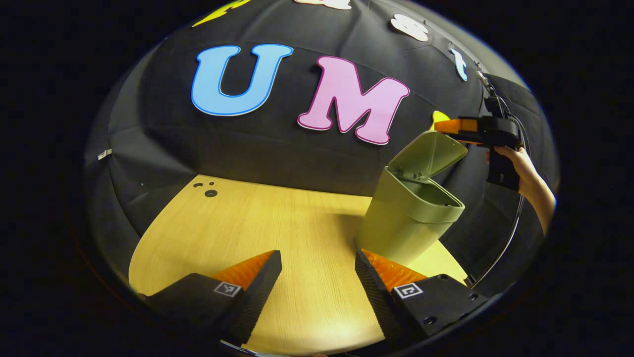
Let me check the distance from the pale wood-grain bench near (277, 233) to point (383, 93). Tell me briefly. The distance is about 64.3 centimeters.
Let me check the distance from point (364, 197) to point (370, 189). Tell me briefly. The distance is about 7.7 centimeters.
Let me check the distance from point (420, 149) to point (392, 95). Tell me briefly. The distance is about 30.5 centimeters.
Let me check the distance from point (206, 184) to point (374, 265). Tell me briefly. The distance is about 69.6 centimeters.
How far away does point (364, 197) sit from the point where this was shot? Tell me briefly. 78.0 centimeters, roughly.
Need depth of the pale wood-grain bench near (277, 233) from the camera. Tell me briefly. About 45.6 centimeters.
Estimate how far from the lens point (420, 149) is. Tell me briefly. 31.1 centimeters or so.
